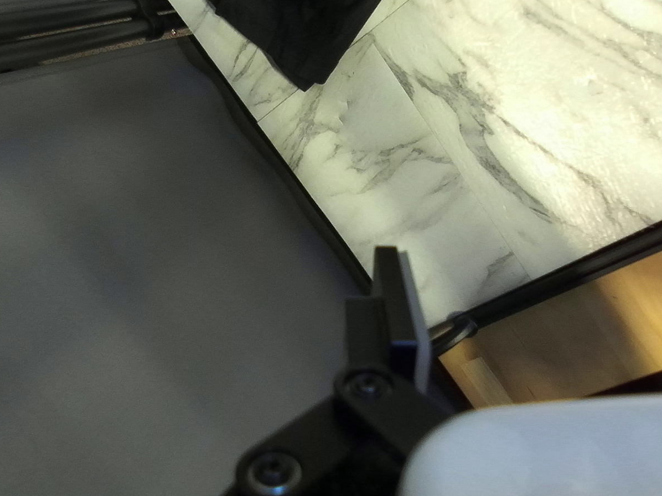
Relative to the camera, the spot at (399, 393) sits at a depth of 10.3 cm.
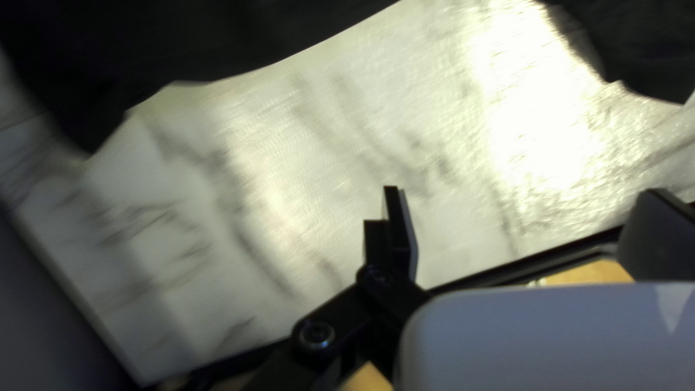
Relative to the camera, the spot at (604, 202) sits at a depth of 41.4 cm.
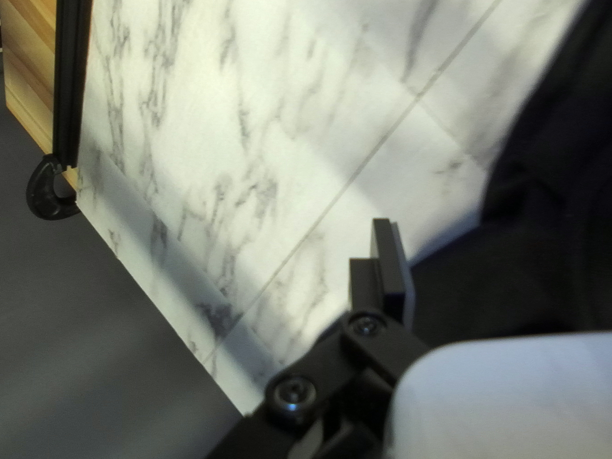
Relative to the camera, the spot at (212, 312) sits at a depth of 52.0 cm.
